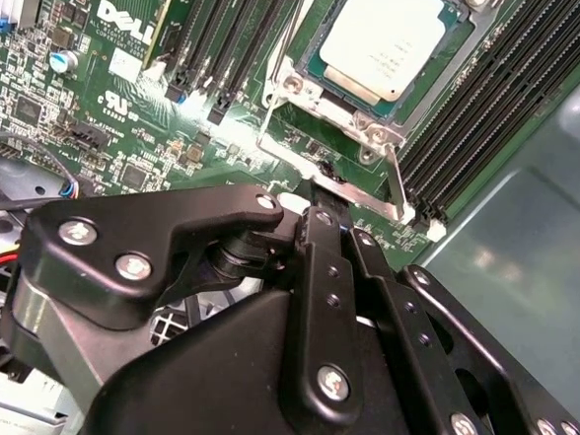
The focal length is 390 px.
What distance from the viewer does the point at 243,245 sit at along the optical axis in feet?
0.362

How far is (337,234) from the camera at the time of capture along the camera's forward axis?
0.122m

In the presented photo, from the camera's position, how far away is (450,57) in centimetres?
17.3

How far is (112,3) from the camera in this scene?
0.549 feet

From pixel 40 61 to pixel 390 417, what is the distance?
205 mm

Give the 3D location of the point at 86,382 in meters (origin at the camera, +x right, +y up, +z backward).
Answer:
(-0.032, -0.026, -0.062)

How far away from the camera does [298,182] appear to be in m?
0.208

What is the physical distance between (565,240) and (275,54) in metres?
0.143

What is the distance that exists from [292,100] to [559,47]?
12.0cm

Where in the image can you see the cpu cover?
(366,199)

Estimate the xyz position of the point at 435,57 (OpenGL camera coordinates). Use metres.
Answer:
(0.065, 0.071, -0.172)

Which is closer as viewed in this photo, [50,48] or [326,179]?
[326,179]

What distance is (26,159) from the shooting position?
207mm

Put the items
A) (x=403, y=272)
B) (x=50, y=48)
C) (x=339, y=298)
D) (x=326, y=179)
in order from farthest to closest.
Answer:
(x=50, y=48) → (x=326, y=179) → (x=403, y=272) → (x=339, y=298)

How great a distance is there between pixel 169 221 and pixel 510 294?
145 mm

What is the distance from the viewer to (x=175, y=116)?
0.192 metres

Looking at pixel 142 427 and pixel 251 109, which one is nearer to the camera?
pixel 142 427

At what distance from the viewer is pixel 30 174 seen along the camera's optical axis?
0.735ft
